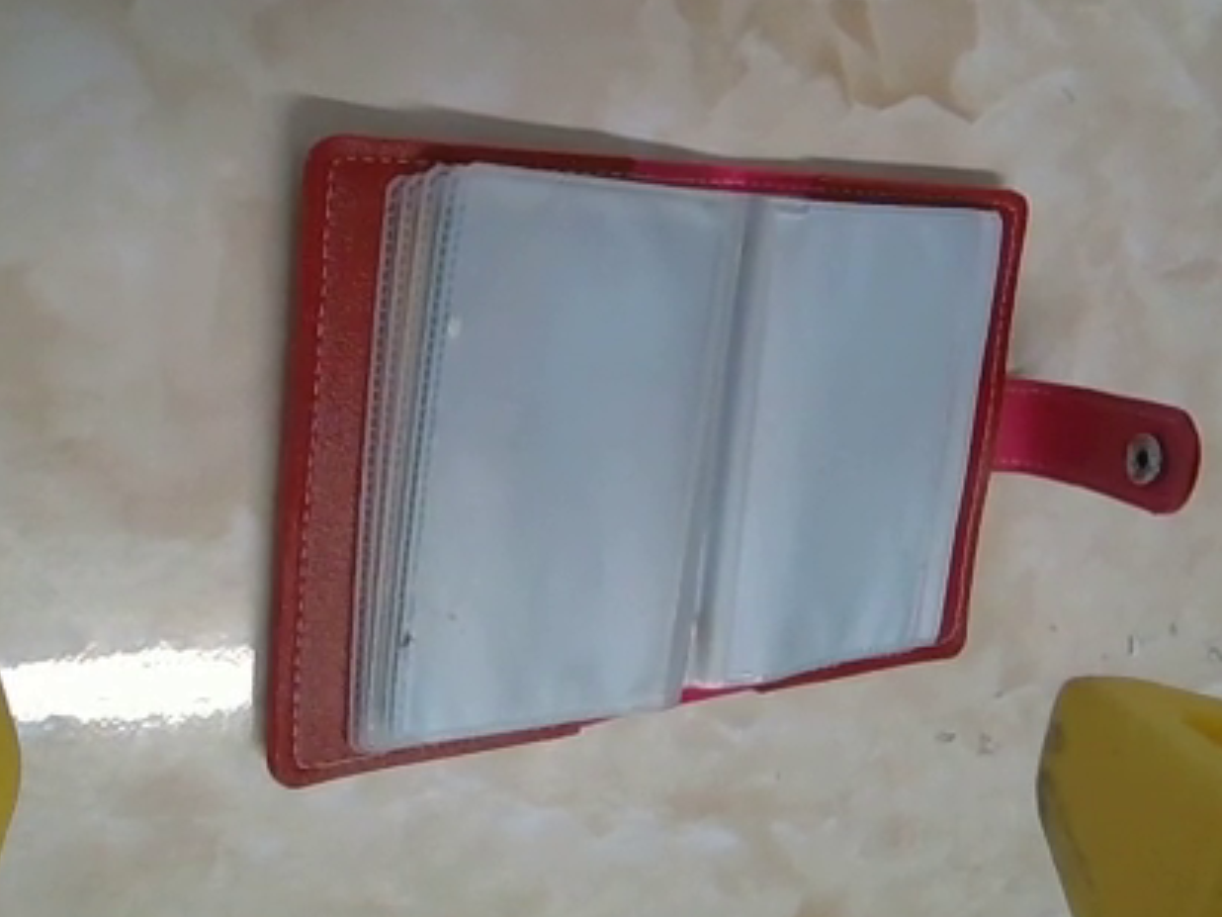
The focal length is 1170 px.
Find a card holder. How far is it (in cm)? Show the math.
Location: (642, 431)
Edge pixels: (727, 689), (754, 170)
Size in pixels = sqrt((754 - 727)^2 + (689 - 170)^2) = 520 px
True size: about 9.9 cm
Depth = focal length * true size / size in pixels = 1170 * 9.9 / 520 = 22.3 cm
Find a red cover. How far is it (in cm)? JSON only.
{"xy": [1116, 446], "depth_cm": 23.6}
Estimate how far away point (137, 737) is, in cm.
17.9
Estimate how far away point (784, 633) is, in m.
0.230
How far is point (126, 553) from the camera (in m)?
0.174
